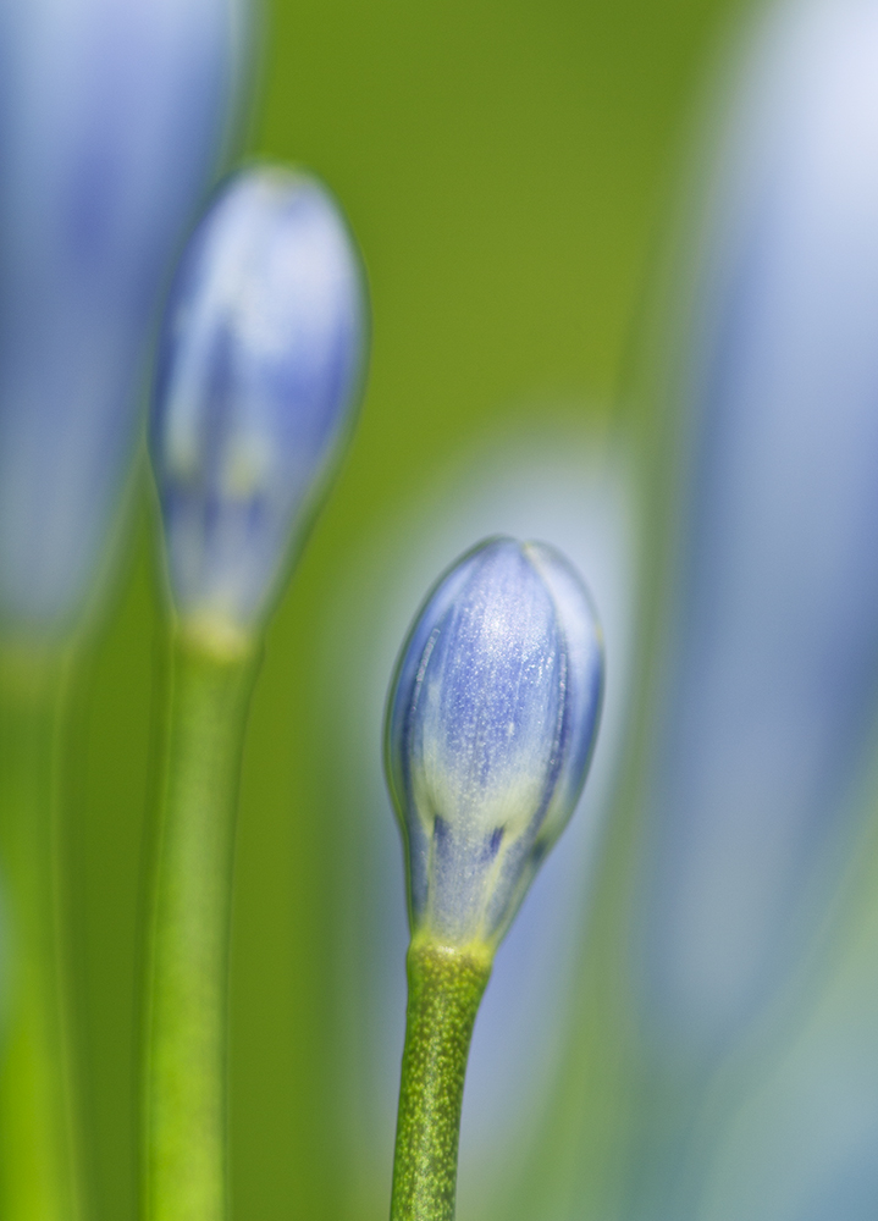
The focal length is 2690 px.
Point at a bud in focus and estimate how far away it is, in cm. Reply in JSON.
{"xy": [492, 733], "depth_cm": 9.2}
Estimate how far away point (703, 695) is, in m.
0.117
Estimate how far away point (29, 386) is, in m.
0.108
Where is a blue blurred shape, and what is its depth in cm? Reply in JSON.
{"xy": [254, 390], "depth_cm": 9.9}
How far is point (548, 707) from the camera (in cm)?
9.2
